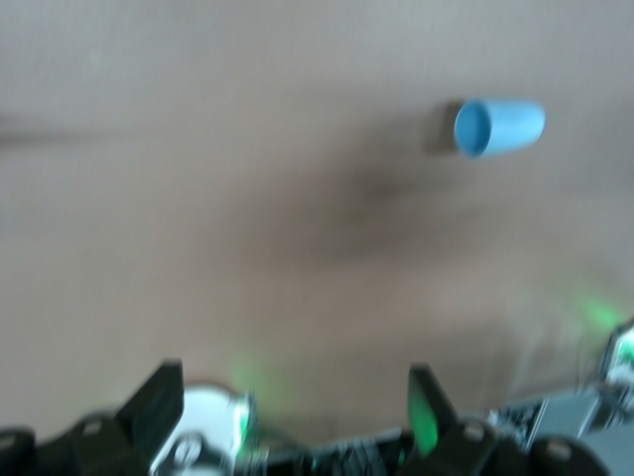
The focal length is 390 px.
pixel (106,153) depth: 476 mm
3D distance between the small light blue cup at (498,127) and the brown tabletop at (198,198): 415 mm
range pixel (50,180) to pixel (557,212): 803 mm
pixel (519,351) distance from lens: 850 mm
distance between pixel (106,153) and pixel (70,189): 68 mm
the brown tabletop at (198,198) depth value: 529 mm
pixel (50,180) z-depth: 474 mm
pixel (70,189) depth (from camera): 484 mm
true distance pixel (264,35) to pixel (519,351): 811 mm
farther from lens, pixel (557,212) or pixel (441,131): Pixel (557,212)
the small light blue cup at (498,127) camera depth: 505 mm
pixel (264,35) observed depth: 460 mm
